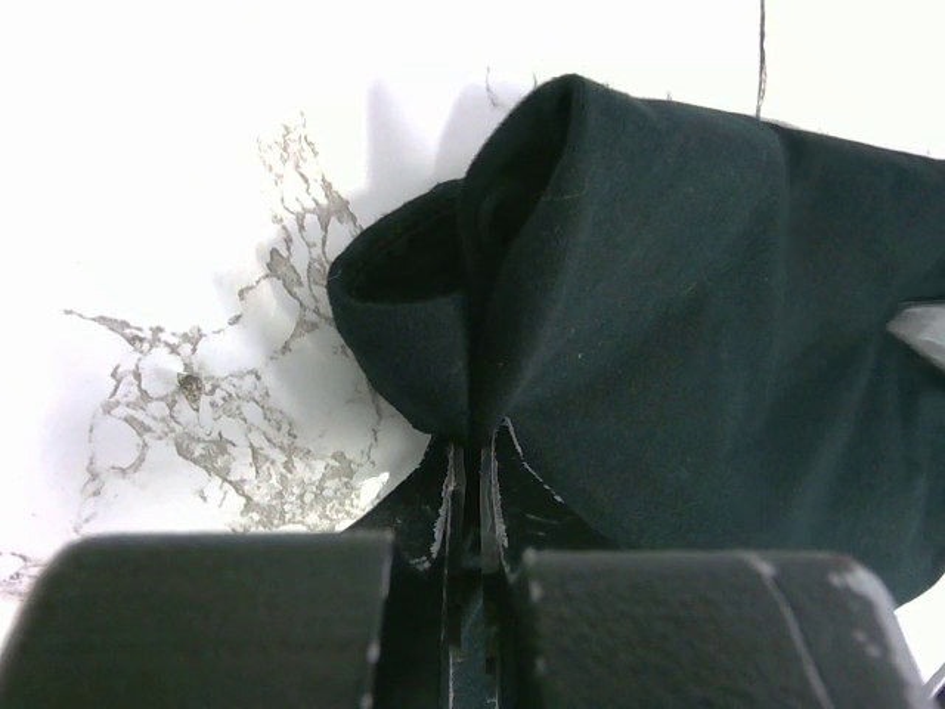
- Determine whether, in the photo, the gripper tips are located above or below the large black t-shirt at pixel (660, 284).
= below
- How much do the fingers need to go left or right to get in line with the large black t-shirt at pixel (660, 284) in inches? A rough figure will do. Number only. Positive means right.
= 2
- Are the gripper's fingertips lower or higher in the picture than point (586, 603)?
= higher
